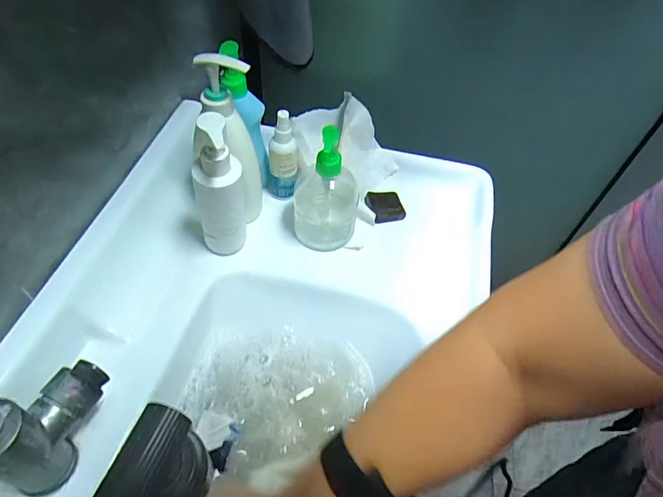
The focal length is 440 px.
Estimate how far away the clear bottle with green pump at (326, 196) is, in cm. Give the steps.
Edges: (331, 124), (322, 251)
Actual size ≈ 15.8 cm
Size in pixels = √((331 − 322)² + (251 − 124)²) = 127 px
Depth = focal length × actual size ÷ size in pixels = 440 × 15.8 ÷ 127 = 54.7 cm
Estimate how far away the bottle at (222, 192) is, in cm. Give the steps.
Edges: (210, 112), (225, 256)
Actual size ≈ 16.3 cm
Size in pixels = √((225 − 210)² + (256 − 112)²) = 145 px
Depth = focal length × actual size ÷ size in pixels = 440 × 16.3 ÷ 145 = 49.5 cm
